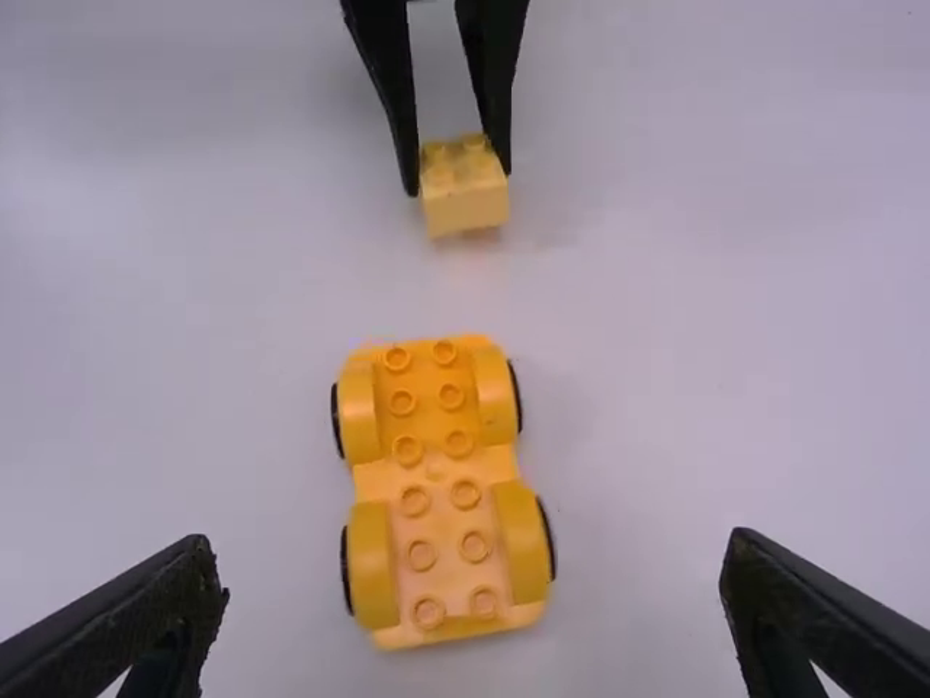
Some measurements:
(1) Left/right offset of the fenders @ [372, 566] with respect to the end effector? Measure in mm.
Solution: Just about 26 millimeters to the left.
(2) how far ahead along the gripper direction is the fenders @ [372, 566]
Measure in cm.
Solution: 4.0 centimeters.
